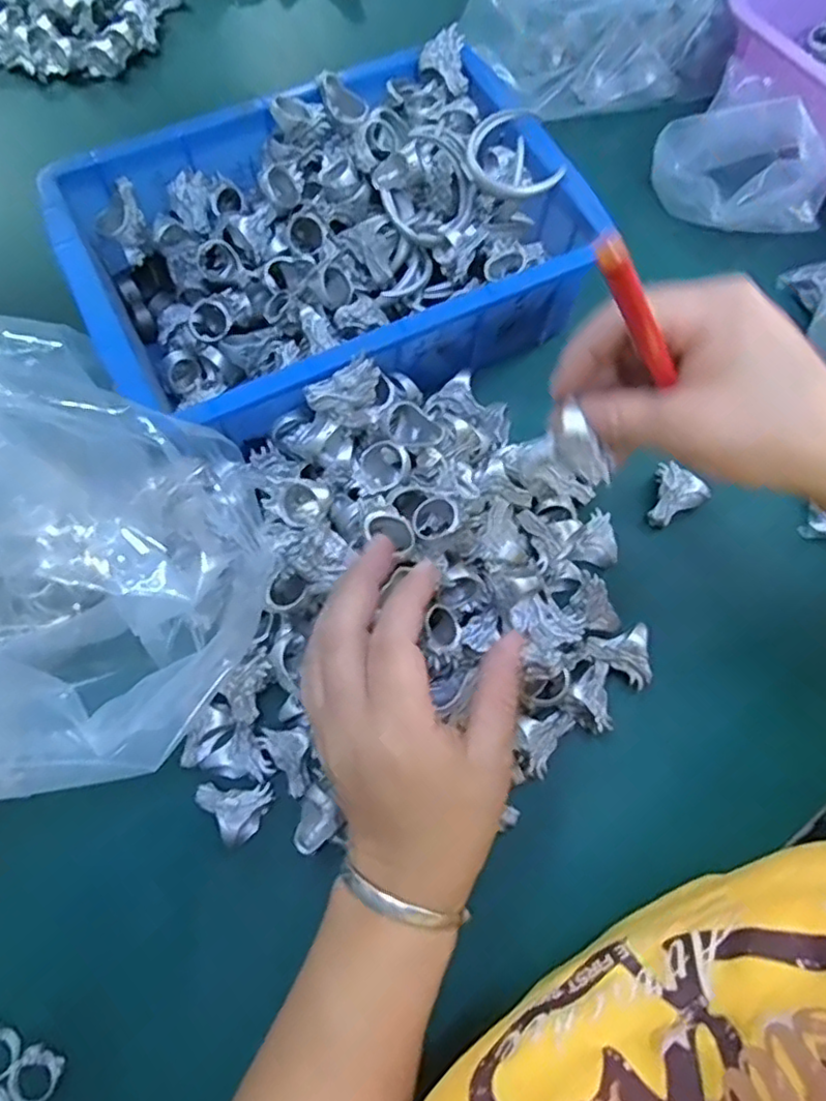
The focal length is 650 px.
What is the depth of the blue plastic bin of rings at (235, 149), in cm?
42.5
